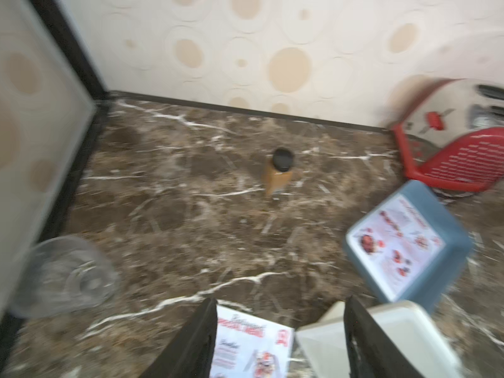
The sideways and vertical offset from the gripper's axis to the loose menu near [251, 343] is 44 mm left and 264 mm down.
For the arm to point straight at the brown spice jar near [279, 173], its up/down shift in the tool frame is 59 mm down.
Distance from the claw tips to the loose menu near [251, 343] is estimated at 297 mm.
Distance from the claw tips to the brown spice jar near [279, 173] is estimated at 291 mm.
